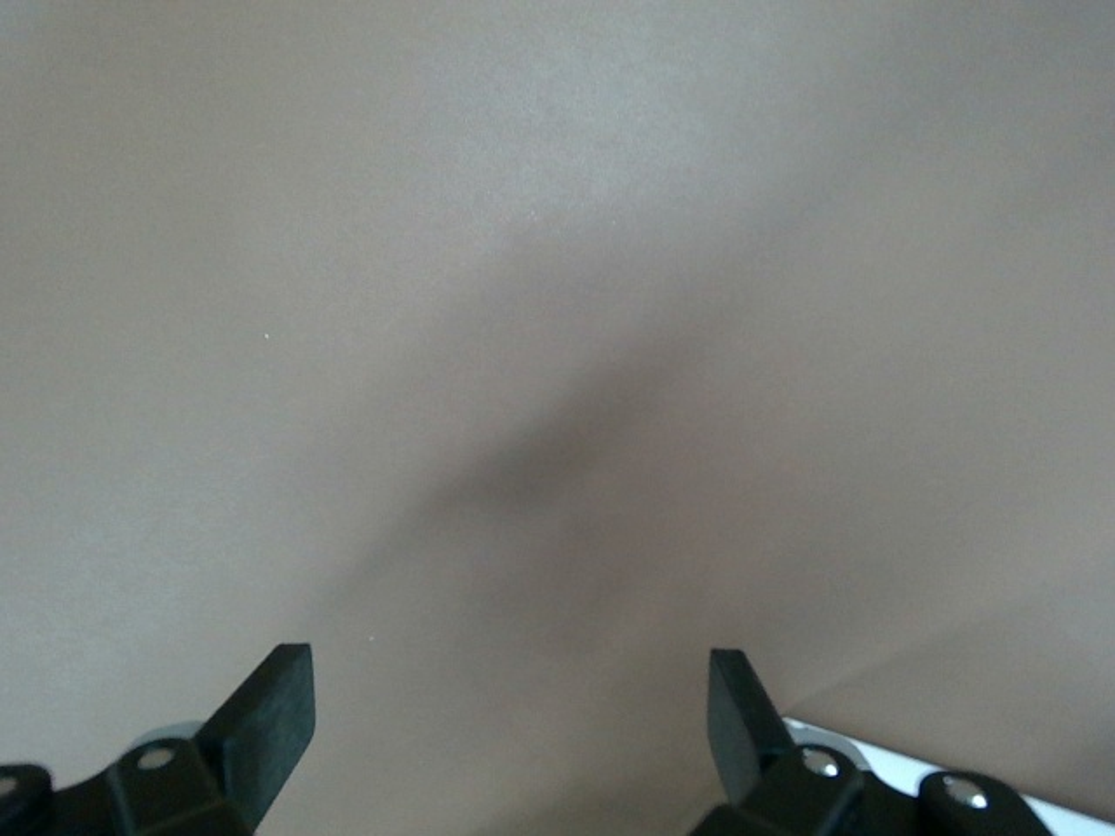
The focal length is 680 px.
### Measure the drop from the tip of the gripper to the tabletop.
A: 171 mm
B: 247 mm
A

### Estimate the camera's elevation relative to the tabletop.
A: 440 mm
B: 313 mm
B

